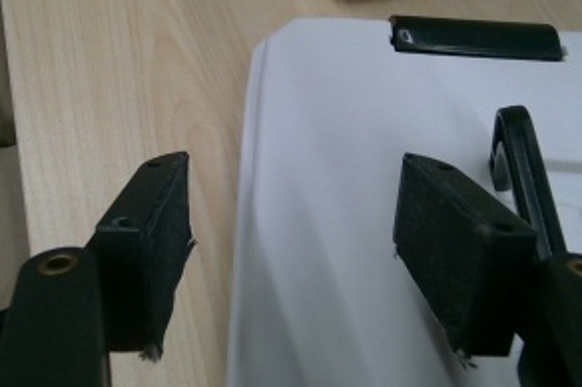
(1) In image coordinates where y increases downward, which object has the bigger y value: the black handle or the black latch?
Options: the black handle | the black latch
Solution: the black handle
(2) To push the black handle aside, should the gripper travel along the right or left part of the frame?
Options: right | left
Solution: right
